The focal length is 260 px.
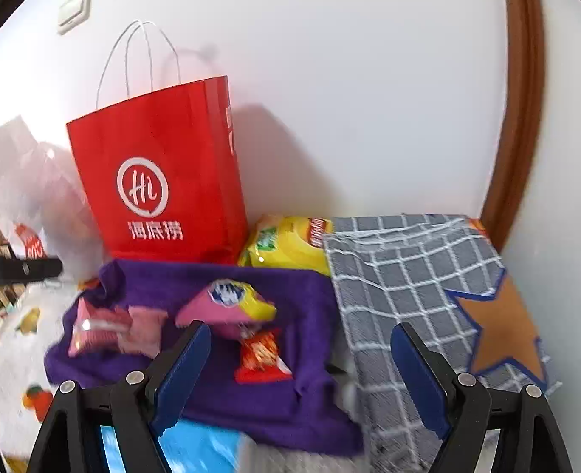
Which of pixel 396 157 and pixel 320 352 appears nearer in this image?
pixel 320 352

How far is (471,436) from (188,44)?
472mm

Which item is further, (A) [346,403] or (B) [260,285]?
(B) [260,285]

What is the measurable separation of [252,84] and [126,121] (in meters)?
0.187

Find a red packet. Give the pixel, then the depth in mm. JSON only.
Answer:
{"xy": [262, 358], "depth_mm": 246}

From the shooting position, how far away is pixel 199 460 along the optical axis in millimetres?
128

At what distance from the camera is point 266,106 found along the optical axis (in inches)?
14.01

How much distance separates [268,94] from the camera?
34.6 cm

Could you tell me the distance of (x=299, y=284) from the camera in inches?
12.90

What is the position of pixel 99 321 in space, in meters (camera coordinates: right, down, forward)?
(-0.235, 0.098, 0.243)

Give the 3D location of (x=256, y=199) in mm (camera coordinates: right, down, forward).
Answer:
(-57, -62, 437)

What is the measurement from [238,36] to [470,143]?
417mm

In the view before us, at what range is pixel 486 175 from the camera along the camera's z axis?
39.2 centimetres

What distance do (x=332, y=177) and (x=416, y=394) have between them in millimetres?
377

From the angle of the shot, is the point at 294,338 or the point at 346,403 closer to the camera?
the point at 346,403

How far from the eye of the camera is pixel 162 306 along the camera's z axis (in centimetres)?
32.6

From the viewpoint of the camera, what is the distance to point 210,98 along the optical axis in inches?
9.41

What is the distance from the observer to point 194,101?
23.1 centimetres
